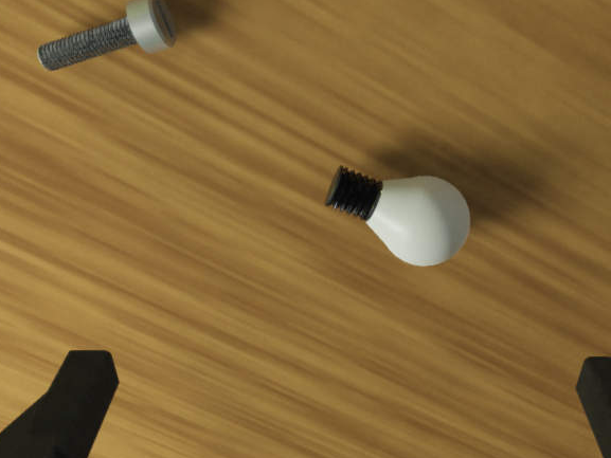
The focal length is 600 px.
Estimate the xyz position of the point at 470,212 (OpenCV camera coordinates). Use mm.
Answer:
(55, -6, 199)

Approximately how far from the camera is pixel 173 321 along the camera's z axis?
0.231 metres

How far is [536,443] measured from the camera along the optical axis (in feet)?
0.801

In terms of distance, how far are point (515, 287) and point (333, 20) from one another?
111mm

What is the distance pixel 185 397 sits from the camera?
0.249 meters

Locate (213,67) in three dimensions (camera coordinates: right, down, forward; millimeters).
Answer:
(-28, -49, 185)

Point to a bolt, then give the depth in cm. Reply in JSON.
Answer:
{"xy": [138, 26], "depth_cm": 16.6}

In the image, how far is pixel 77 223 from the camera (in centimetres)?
21.5

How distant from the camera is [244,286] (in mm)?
221

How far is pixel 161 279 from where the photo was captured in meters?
0.223

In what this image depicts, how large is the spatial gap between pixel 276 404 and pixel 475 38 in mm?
159

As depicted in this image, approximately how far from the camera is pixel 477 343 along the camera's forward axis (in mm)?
223

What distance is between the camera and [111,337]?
0.238 m

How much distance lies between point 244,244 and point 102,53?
0.250ft

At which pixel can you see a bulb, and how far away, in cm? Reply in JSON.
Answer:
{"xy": [406, 214], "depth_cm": 17.5}
